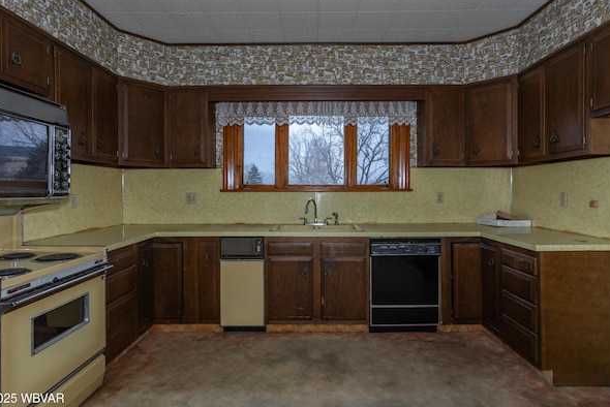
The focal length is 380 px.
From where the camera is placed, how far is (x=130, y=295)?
299 cm

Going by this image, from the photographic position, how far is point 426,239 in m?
3.32

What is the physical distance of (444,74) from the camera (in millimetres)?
3744

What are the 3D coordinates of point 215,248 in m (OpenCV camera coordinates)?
(-0.78, 0.39, 3.39)

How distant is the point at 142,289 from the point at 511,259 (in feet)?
9.55

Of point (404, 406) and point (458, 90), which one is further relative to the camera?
point (458, 90)

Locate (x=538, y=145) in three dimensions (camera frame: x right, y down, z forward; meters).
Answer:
(1.85, -0.46, 3.01)

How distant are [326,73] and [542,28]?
1862 mm

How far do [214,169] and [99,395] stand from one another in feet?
7.30

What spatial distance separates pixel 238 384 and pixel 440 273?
6.25ft

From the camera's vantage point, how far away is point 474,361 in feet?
9.27

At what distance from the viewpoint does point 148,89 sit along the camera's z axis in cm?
353

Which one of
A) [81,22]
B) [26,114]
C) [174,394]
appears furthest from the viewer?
[81,22]

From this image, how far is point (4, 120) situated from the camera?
6.30ft

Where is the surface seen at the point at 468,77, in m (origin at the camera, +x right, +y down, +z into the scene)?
(1.59, -1.22, 3.68)

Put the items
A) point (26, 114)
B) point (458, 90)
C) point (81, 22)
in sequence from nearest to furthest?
point (26, 114) < point (81, 22) < point (458, 90)

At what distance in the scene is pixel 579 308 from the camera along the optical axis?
8.07 ft

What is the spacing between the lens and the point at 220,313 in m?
3.40

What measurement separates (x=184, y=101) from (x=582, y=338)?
3675 mm

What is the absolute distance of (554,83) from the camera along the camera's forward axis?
2.77m

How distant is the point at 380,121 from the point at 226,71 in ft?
5.33

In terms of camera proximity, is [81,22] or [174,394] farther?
[81,22]

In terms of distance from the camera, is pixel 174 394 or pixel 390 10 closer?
pixel 174 394
